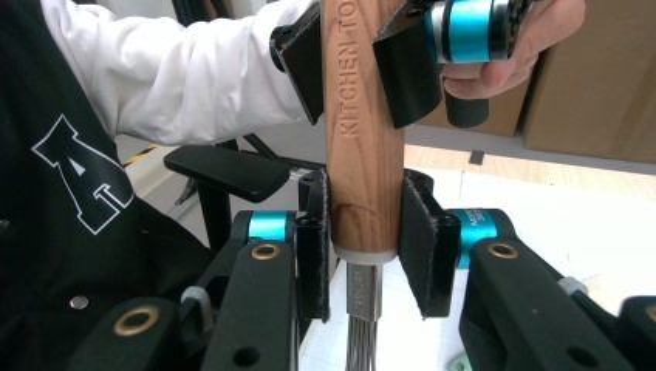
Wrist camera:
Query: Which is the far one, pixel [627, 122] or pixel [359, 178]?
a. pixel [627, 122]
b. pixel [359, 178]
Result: a.
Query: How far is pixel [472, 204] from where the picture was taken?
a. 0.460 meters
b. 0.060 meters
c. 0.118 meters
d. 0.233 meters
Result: a.
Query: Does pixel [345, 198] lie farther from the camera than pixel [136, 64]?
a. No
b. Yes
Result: a.
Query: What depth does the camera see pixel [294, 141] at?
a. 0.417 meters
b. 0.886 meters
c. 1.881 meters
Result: c.
